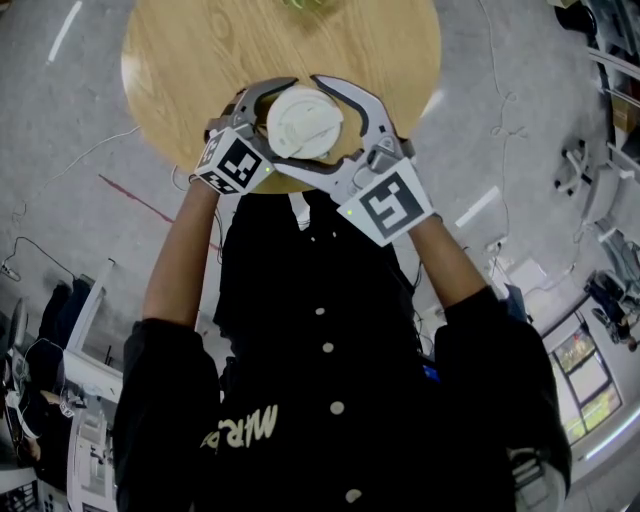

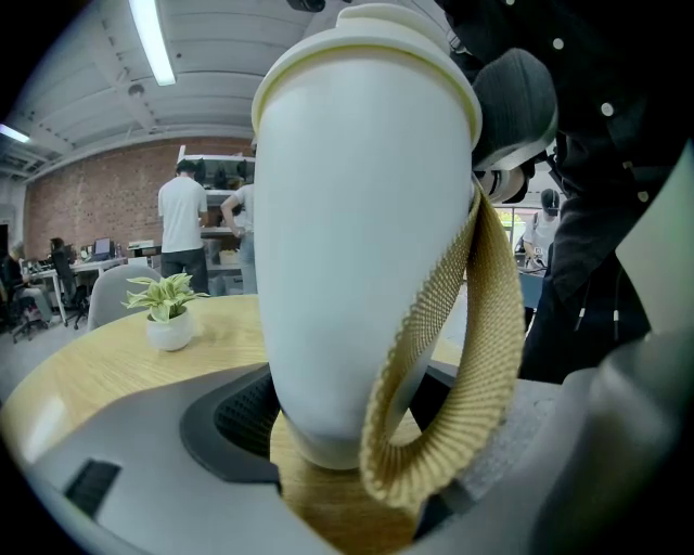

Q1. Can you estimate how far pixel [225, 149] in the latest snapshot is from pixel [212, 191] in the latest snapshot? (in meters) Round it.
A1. roughly 1.3 metres

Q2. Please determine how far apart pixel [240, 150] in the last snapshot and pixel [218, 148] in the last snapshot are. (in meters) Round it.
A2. roughly 0.4 metres

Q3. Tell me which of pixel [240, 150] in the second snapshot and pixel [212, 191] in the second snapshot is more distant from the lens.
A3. pixel [240, 150] in the second snapshot

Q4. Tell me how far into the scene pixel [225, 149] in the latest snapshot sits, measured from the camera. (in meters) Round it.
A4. roughly 1.9 metres

